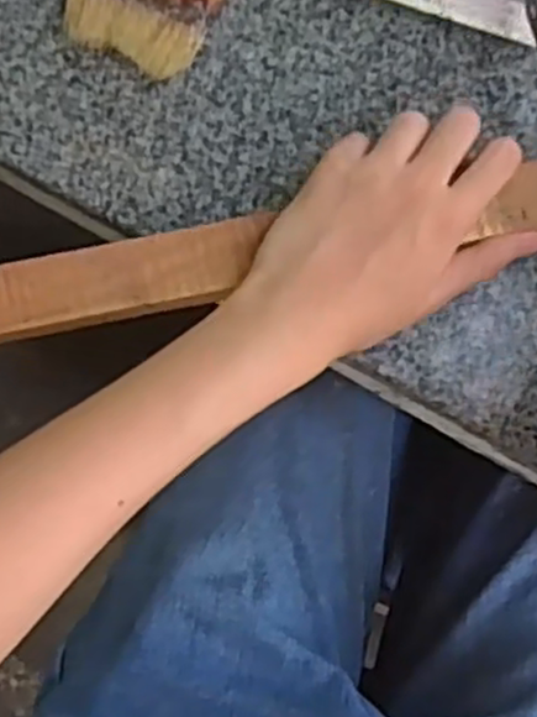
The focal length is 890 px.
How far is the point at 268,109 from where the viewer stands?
1.480ft

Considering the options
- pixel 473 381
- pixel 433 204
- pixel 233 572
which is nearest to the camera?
pixel 433 204

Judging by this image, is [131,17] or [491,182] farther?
[131,17]

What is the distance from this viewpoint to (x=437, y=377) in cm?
43.3

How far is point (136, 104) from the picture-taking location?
451 mm

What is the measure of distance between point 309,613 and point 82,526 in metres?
0.199

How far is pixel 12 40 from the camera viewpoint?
17.98 inches

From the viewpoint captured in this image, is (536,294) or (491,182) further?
(536,294)

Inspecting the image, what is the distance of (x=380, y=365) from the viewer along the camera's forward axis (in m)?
0.434

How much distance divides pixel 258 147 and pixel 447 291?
12.1 cm

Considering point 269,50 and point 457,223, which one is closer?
point 457,223

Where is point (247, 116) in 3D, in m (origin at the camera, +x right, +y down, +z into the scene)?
(-0.011, -0.120, 0.451)

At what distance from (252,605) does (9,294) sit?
20.3 centimetres

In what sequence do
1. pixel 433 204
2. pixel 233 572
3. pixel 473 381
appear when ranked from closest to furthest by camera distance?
pixel 433 204
pixel 473 381
pixel 233 572

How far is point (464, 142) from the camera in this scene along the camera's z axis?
40.8 centimetres

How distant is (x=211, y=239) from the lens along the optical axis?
411mm

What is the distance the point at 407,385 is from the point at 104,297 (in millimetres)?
150

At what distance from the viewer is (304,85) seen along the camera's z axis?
45.3 centimetres

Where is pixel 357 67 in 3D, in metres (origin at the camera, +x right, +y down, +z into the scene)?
(0.044, -0.145, 0.453)

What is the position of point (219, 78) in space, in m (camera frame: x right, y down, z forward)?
(-0.025, -0.139, 0.452)

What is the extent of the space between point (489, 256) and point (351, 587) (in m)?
0.213

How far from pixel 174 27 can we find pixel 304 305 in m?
0.164

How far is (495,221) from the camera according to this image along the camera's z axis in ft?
1.358
